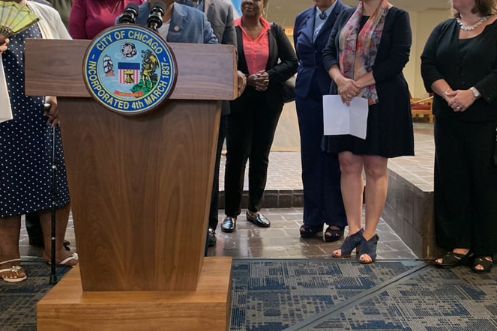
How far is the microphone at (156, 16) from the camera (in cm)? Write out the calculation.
Opposite edges: (160, 1), (153, 30)
Physical size across the view ~ 10.4 cm
Apparent size = sqrt((160 - 153)**2 + (30 - 1)**2) = 30 px
Focal length ~ 560 px
Distance from the camera = focal length * physical size / apparent size = 560 * 10.4 / 30 = 194.1 cm
